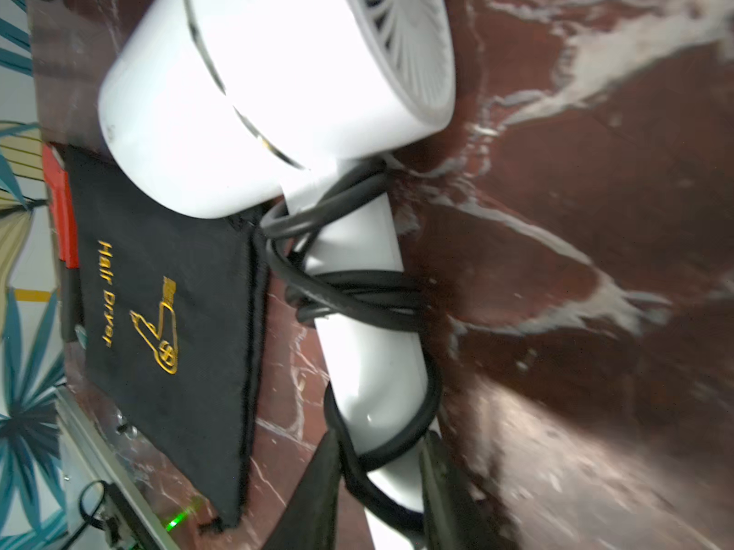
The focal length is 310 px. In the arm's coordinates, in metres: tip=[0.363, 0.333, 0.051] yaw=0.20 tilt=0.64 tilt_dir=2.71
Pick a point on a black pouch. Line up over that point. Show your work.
Black pouch: at (174, 272)
Spot straight below the gripper: (380, 446)
Offset right in the image ≈ -0.188 m
Offset up in the image ≈ 0.036 m
Image right, in the arm's axes = (cos(yaw), sin(yaw)) = (cos(0.20), sin(0.20)) = (0.980, 0.199)
Image up, in the arm's axes = (-sin(yaw), cos(yaw)) = (-0.199, 0.980)
Move = offset right · image right + offset up · image up = -0.188 · (0.980, 0.199) + 0.036 · (-0.199, 0.980) = (-0.191, -0.002) m
Goal = tip + move = (0.363, 0.333) + (-0.191, -0.002) = (0.172, 0.331) m
Distance to move = √((-0.191)² + (-0.002)²) = 0.191 m
Lined up before the move (within 0.02 m)? 0.191 ≥ 0.02, so no
